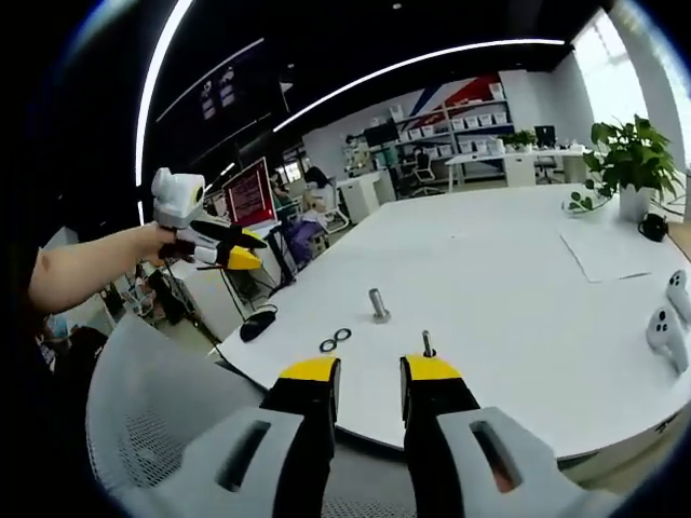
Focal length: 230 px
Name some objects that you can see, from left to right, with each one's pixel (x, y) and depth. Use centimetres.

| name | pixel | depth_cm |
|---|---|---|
| black computer mouse | [257, 323] | 50.7 |
| metal bolt | [381, 314] | 41.9 |
| white storage box | [396, 112] | 466.8 |
| office chair | [422, 171] | 419.2 |
| white storage box | [465, 147] | 425.3 |
| white storage box | [485, 120] | 372.6 |
| white storage box | [497, 92] | 324.2 |

